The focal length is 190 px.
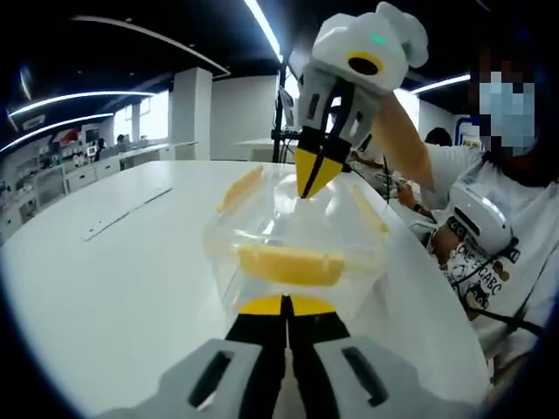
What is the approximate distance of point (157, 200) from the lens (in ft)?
1.200

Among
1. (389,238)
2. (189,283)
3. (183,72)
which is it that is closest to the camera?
(189,283)

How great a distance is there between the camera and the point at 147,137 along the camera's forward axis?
4.361 meters

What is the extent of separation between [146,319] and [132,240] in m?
0.163

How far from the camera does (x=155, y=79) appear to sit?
307.1 cm

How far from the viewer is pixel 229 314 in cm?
13.9

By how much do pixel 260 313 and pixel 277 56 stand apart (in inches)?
185.27

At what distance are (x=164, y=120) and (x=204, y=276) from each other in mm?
5890

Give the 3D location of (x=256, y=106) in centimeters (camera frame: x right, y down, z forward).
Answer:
(-71.7, -271.2, 430.0)

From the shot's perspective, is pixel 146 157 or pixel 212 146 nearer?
pixel 146 157

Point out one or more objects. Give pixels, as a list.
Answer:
- yellow end latch [288,264]

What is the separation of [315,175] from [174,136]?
4.908 meters

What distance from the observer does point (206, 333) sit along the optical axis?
0.117m

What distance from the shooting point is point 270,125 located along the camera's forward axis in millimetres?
4457

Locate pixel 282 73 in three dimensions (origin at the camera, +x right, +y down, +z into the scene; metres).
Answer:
(-0.005, -0.768, 0.845)

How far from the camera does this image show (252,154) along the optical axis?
2.427 m

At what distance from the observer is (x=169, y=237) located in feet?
0.781

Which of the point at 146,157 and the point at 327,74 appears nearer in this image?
the point at 327,74
